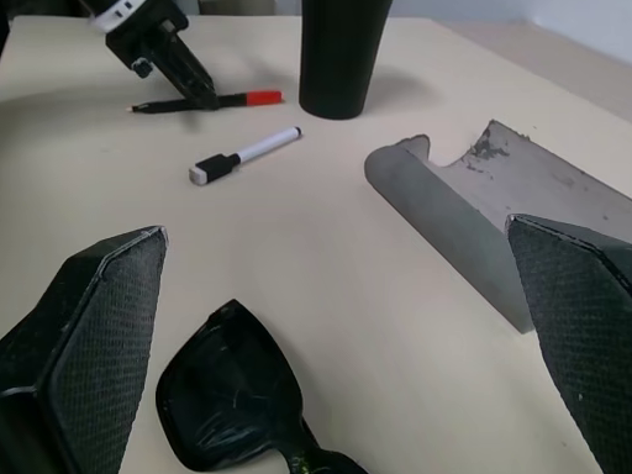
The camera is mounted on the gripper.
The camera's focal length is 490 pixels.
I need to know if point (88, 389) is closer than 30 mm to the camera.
no
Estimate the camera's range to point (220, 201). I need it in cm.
The camera is 32.2 cm from point (220, 201).
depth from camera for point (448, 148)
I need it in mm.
418 mm from the camera.
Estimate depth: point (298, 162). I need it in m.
About 0.371 m.
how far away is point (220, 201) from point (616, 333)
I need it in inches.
I get 10.8 in.
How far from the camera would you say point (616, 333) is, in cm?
About 7.1 cm.
